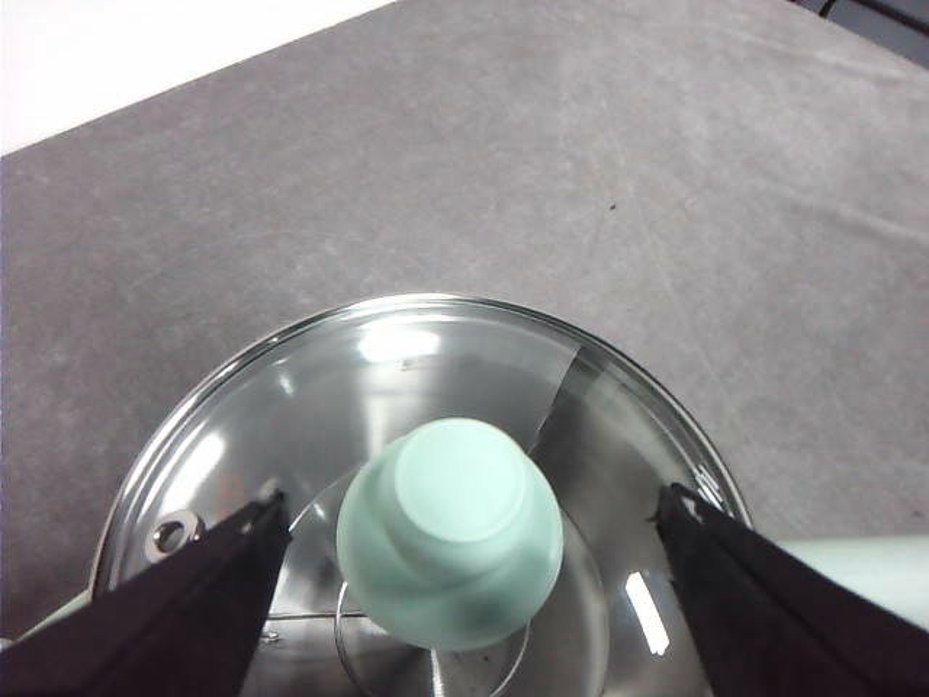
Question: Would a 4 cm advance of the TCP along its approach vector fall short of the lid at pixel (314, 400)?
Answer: yes

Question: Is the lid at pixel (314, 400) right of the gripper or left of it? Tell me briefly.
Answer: Horizontally, the lid at pixel (314, 400) is offset from the gripper to the left.

